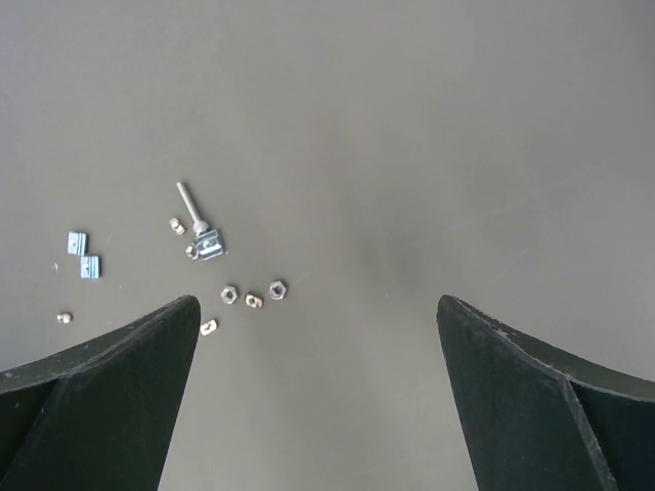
For a narrow frame that holds only half the photo, left or right, which half should go in so the screw at (201, 225) is excluded?

right

If this photo were printed as a transparency, would the screw at (201, 225) appear on the left or right when viewed face-up?

left

